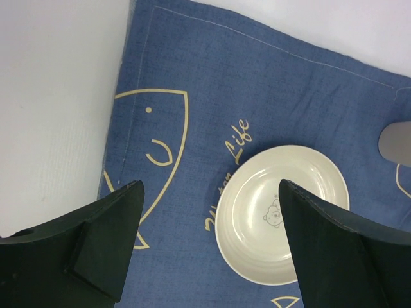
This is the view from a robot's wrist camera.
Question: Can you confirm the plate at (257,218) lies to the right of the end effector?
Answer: Yes

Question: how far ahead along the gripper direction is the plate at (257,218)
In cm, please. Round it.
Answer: About 8 centimeters

